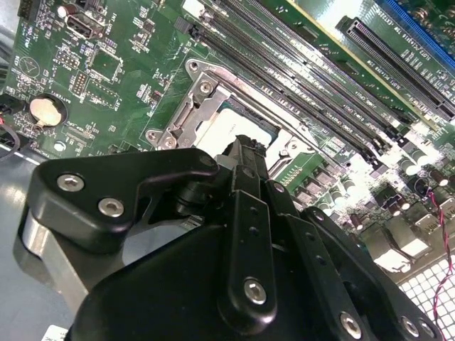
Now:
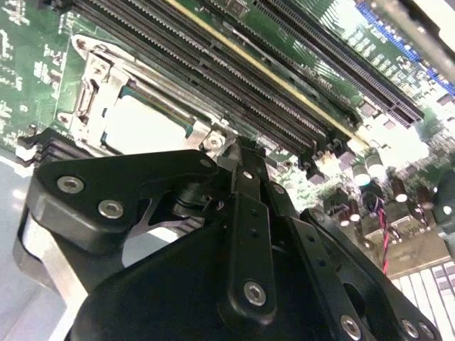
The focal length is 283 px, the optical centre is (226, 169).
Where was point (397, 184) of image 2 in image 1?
[436, 173]
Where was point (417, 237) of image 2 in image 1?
out of view
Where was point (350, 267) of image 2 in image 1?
on the gripper
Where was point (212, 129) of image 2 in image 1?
[293, 135]
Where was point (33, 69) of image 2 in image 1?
[137, 91]
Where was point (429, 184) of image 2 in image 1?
out of view
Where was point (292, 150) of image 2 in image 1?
[356, 150]
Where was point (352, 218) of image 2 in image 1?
[403, 207]
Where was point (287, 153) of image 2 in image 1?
[349, 153]
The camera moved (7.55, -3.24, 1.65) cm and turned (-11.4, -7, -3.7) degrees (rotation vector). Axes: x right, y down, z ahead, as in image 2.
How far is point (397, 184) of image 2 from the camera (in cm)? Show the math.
Same point in image 1: (436, 173)
Lens distortion: small
With the camera's turn undone = (436, 173) rotated by (11.4, 7, 3.7) degrees = (500, 130)
Parallax in x = 500 − 397 = 103 px
Pixels from centre = 500 − 226 = 274 px
Depth = (focal length × move right − pixels from centre × move ahead) ÷ parallax = (283 × 7.55 − 274 × 1.65) ÷ 103 = (2136.65 − 452.1) ÷ 103 = 1684.55 ÷ 103 = 16.4 cm
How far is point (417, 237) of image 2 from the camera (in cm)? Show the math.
Same point in image 1: out of view, so can't triangulate
Depth ≈ 16.4 cm
